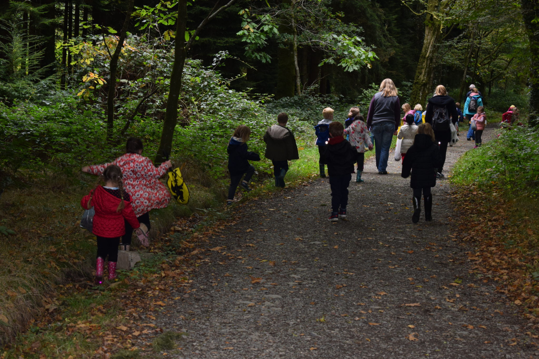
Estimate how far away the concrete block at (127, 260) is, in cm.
598.0
